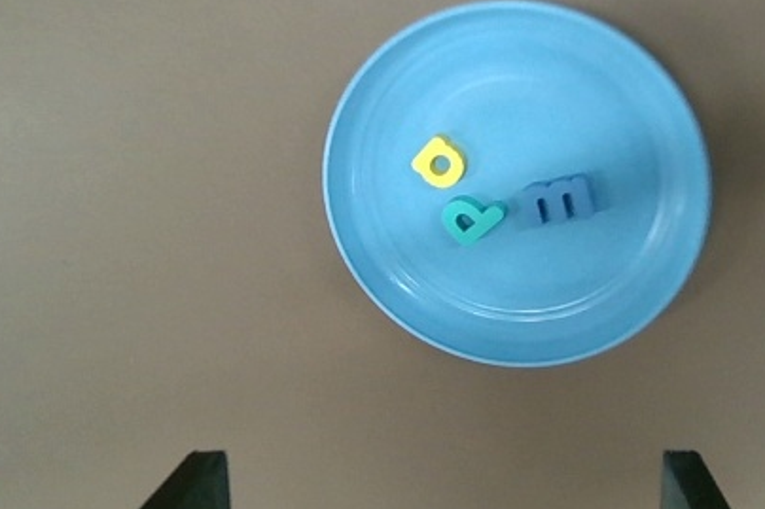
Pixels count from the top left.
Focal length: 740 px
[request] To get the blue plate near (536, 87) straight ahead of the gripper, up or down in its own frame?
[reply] up
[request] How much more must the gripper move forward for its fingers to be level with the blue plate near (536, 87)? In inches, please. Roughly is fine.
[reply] 9
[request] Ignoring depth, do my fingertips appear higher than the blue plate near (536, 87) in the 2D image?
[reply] no
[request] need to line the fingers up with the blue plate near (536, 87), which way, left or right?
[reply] right
